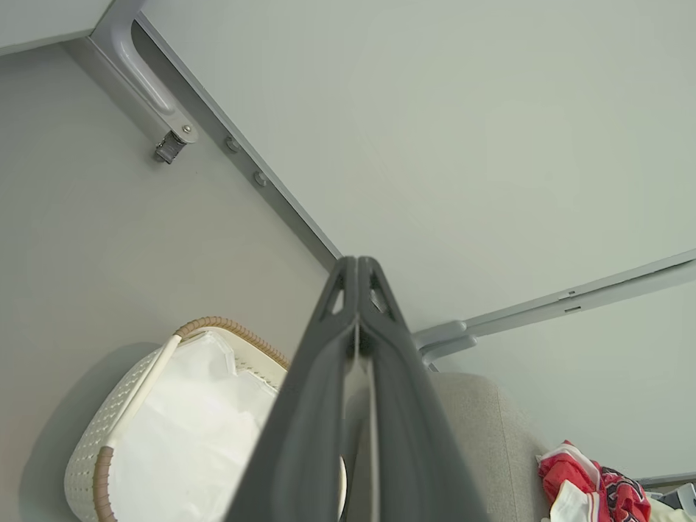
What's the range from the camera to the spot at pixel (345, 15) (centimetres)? 54.2 cm from the camera.
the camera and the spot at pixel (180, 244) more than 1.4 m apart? no
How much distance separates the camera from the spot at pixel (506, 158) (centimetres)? Maybe 64.2 cm.
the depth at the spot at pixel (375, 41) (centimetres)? It's roughly 55.9 cm from the lens.
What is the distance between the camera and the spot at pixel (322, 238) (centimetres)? Looks like 83.2 cm.
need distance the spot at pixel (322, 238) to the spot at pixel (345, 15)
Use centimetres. 44.3 cm
